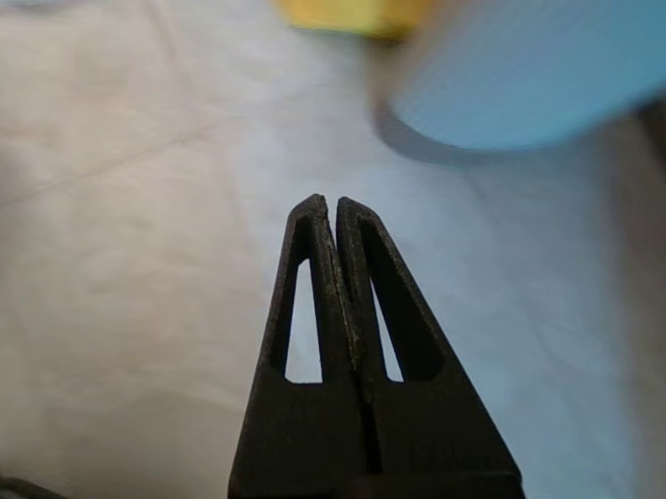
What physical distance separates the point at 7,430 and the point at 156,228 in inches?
11.61

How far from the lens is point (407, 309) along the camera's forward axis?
104 mm

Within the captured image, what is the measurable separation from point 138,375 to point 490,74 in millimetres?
504

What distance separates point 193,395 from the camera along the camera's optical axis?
2.122 ft

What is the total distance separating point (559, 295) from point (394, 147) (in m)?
0.286

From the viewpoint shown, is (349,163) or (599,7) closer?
(599,7)

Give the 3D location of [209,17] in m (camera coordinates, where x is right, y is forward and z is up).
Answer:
(-0.162, 0.690, 0.304)

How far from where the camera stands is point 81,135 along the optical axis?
0.655 m

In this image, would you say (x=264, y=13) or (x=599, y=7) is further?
(x=264, y=13)

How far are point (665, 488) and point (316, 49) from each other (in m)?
0.715

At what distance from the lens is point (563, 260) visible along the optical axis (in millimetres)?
727

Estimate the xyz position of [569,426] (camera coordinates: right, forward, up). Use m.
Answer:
(0.295, 0.710, -0.222)

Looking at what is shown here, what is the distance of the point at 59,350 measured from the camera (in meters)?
0.630

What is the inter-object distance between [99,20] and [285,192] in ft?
1.082

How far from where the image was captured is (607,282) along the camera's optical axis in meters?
0.733

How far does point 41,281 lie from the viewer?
2.077ft

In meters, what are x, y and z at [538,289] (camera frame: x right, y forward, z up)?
(0.261, 0.719, -0.051)

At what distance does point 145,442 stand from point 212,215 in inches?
11.15

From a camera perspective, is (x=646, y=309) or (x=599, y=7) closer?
(x=599, y=7)

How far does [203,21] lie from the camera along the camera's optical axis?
689mm

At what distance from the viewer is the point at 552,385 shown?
27.99 inches
